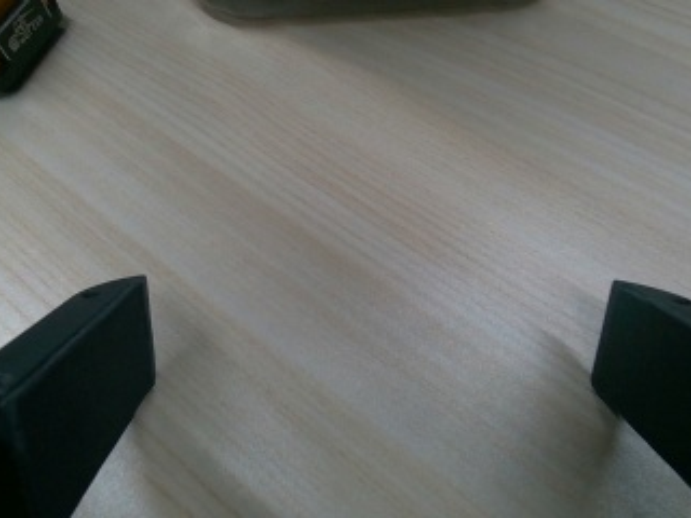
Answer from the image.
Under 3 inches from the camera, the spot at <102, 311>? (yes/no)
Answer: Yes
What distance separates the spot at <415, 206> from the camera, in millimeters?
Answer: ~118 millimeters
